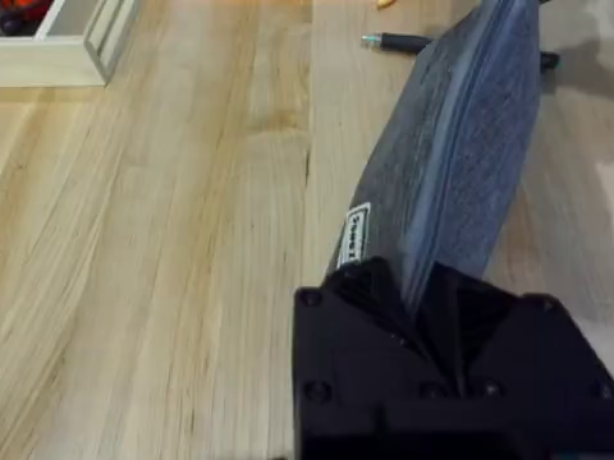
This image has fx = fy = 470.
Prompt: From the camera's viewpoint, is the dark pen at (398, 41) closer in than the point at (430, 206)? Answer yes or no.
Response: no

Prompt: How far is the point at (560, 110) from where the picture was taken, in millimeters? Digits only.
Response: 328

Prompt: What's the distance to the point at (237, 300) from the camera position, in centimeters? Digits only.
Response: 27.3

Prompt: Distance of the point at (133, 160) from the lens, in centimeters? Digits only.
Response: 33.3

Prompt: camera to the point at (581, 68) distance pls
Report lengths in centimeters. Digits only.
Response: 34.7

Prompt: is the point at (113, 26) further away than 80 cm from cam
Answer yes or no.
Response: no

